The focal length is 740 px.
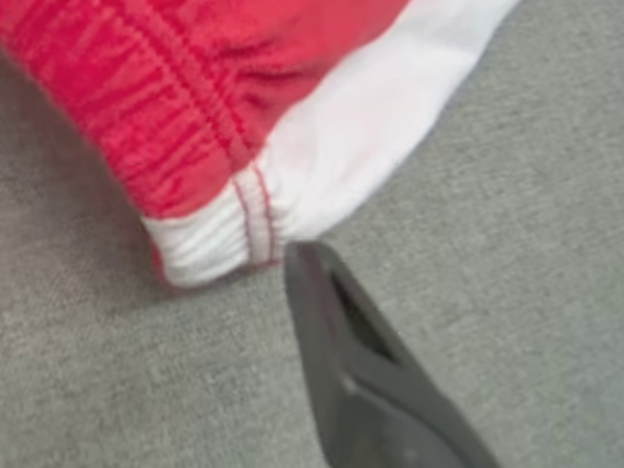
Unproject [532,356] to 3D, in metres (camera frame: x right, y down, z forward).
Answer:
(0.048, 0.027, 0.178)

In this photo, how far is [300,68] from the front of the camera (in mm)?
118

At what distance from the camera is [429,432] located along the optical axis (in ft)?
0.255

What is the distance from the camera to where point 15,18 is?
0.099 metres

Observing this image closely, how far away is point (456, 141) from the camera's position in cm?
18.9

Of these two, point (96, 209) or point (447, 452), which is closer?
point (447, 452)

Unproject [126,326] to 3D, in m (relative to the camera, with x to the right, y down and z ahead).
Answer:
(-0.032, 0.016, 0.126)

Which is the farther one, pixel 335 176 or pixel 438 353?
pixel 438 353

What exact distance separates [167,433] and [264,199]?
0.147 ft

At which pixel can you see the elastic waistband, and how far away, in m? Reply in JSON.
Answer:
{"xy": [82, 12], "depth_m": 0.098}

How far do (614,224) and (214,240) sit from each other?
0.453 feet

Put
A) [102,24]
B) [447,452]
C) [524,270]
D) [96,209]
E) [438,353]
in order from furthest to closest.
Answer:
[524,270] → [438,353] → [96,209] → [102,24] → [447,452]

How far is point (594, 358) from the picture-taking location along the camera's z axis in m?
0.189

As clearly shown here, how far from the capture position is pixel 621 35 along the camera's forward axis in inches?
9.73

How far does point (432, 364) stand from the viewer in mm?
162

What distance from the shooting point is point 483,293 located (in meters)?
0.177

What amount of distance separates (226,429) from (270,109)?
57mm

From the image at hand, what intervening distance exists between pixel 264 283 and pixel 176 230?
0.136 feet
